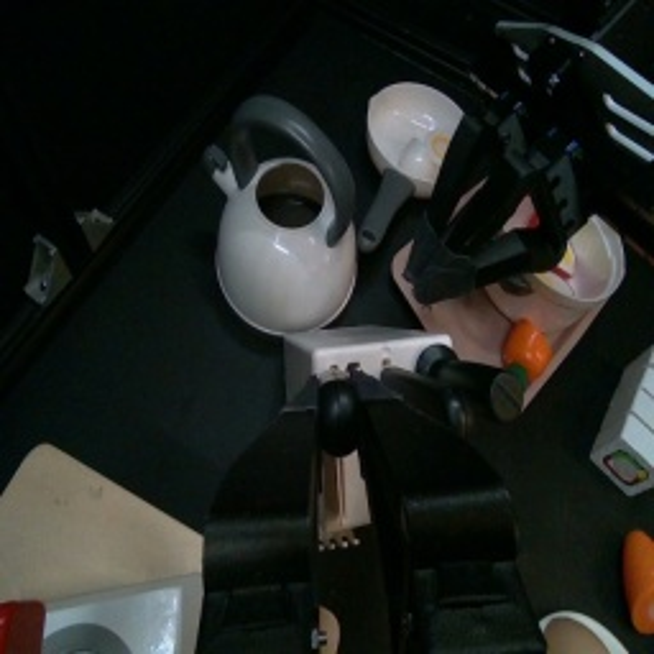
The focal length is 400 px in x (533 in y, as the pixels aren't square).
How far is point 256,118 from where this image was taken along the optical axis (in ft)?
0.93

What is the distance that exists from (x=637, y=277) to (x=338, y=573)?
37.3 cm

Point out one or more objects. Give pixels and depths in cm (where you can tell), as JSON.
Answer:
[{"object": "cleaver", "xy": [341, 420]}, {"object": "white kettle", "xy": [282, 236], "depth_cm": 30.3}]

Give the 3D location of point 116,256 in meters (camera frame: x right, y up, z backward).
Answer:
(-0.180, 0.047, -0.338)

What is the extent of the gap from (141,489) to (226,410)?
0.228 feet

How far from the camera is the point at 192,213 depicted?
0.37 meters

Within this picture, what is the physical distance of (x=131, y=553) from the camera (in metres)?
0.16

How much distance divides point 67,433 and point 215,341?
0.11 m

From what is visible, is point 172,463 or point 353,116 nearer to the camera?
point 172,463

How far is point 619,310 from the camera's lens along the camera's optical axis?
384mm

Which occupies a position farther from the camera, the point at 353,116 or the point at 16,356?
the point at 353,116

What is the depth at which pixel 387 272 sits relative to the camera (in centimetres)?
36.8

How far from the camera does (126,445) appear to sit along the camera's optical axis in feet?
0.93

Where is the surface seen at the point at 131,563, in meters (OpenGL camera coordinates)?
(-0.080, -0.071, -0.162)

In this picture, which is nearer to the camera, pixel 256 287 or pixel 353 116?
pixel 256 287

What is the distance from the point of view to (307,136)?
0.28 meters

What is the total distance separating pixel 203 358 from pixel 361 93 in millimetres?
298

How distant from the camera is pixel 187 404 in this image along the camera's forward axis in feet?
0.99
